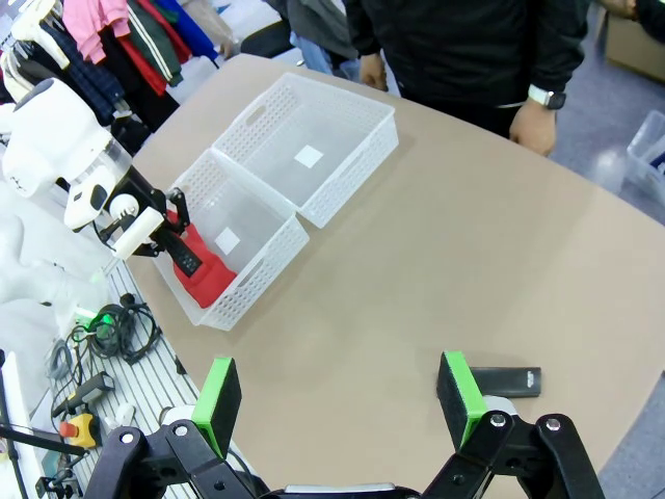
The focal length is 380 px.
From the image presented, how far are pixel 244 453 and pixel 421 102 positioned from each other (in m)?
0.727

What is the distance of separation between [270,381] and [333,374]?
93 mm

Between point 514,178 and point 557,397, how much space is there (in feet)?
0.982

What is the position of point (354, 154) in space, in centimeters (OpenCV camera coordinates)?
(3.0, -14.3, 52.0)

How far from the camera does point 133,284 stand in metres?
0.918

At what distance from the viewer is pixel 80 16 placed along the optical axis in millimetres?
1164

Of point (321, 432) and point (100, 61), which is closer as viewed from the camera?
point (321, 432)

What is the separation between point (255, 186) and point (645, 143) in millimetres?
1650

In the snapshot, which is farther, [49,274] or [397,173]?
[49,274]

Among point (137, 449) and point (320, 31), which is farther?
point (320, 31)

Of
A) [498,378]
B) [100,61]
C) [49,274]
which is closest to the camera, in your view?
[498,378]

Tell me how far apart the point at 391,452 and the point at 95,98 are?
2.012 meters

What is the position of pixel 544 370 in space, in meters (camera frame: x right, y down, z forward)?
(0.240, 0.130, 0.368)

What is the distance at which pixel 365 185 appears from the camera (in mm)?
581

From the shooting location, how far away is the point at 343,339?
48.4cm

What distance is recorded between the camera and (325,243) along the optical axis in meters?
0.561

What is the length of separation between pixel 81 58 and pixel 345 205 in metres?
1.759

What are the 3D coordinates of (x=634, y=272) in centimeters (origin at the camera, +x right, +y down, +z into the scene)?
(37.3, 2.1, 36.3)

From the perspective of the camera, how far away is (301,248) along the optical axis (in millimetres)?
574

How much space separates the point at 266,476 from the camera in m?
0.435

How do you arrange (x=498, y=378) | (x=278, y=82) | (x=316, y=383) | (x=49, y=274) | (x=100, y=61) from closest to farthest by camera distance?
(x=498, y=378) → (x=316, y=383) → (x=278, y=82) → (x=49, y=274) → (x=100, y=61)

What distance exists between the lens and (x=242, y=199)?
26.57 inches

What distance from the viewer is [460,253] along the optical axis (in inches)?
18.56
